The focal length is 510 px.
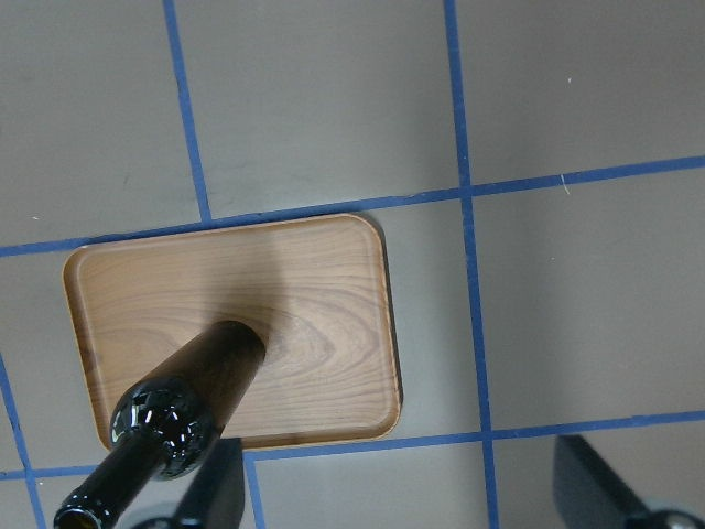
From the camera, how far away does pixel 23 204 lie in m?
0.49

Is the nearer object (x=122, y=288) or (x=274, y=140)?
(x=274, y=140)

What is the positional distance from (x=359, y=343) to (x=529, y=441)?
0.20 meters

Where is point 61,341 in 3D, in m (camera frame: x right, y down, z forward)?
(-0.300, 0.079, 0.515)

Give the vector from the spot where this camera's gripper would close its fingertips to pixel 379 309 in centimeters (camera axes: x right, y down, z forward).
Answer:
(0.9, -1.5, 32.6)

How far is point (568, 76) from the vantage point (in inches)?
17.37

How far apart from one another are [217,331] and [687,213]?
439mm

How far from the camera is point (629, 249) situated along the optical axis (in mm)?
465

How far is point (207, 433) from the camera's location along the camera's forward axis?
0.35m

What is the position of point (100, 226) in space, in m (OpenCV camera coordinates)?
(-0.248, -0.036, 0.492)

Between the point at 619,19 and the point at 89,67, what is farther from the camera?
the point at 89,67

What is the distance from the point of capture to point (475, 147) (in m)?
0.46

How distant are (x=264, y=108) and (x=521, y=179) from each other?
0.789ft

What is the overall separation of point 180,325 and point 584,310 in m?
0.39

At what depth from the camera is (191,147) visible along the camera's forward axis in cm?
47.3

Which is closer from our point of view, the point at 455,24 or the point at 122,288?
the point at 455,24

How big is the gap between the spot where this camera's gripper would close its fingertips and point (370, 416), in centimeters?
35.9

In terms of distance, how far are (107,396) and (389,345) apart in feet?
0.96

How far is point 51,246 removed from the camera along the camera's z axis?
1.634 feet

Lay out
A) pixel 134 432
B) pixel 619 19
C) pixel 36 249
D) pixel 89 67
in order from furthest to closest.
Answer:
1. pixel 36 249
2. pixel 89 67
3. pixel 619 19
4. pixel 134 432

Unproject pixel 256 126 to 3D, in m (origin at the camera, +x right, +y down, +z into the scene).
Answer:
(-0.092, -0.125, 0.465)

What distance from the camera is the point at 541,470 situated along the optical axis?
0.51m

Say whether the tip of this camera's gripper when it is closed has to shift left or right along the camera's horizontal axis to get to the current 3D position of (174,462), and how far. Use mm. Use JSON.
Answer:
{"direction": "left", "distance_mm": 130}

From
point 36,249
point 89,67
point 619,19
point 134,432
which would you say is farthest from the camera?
point 36,249

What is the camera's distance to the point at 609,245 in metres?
0.47

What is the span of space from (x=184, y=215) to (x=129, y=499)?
27.1 centimetres

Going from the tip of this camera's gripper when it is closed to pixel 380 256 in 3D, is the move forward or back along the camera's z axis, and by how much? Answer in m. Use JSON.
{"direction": "forward", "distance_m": 0.310}
